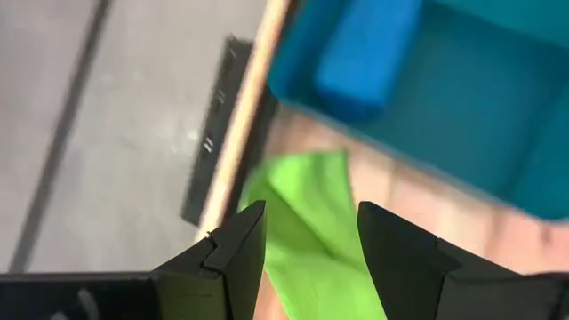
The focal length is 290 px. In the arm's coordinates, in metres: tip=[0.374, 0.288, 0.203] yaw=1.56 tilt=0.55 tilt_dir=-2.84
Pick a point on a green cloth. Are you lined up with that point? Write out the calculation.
Green cloth: pixel (316, 271)
Where the gripper would land: (331, 213)
Offset right in the picture ≈ -0.013 m
Offset up in the picture ≈ -0.051 m
Picture right, in the arm's axes = (cos(yaw), sin(yaw)) = (cos(1.56), sin(1.56)) = (0.011, 1.000)
Picture up, in the arm's axes = (-sin(yaw), cos(yaw)) = (-1.000, 0.011)
Move = offset right · picture right + offset up · picture up = -0.013 · (0.011, 1.000) + (-0.051) · (-1.000, 0.011) = (0.051, -0.014) m
New position = tip + move = (0.374, 0.288) + (0.051, -0.014) = (0.425, 0.274) m
Length of the move = √(0.051² + (-0.014)²) = 0.053 m
Lined up (within 0.02 m)? 0.053 ≥ 0.02, so no
